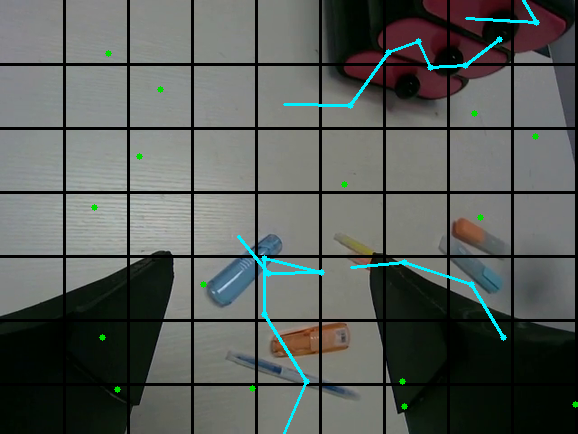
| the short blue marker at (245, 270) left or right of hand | left |
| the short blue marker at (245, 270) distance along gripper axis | 8.9 centimetres |
